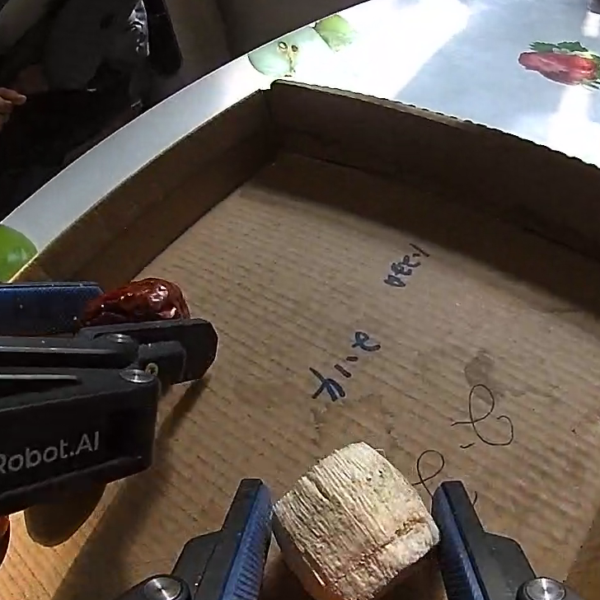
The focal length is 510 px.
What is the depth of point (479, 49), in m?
0.298
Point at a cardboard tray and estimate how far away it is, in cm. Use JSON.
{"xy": [531, 352], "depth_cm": 15.5}
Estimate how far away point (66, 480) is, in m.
0.075
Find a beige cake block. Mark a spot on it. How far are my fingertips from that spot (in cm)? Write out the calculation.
Where the fingertips would meet: at (351, 500), depth ≈ 12.9 cm
Beige cake block: at (353, 522), depth ≈ 9.9 cm
Forward = object depth - fingertip depth = 9.9 - 12.9 = -3.0 cm
Right of the fingertips ≈ 0.0 cm
Down from the fingertips ≈ -0.4 cm
Distance = √(forward² + right² + down²) = √((-3.0)² + 0.0² + (-0.4)²) = 3.0 cm
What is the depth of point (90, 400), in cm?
7.7
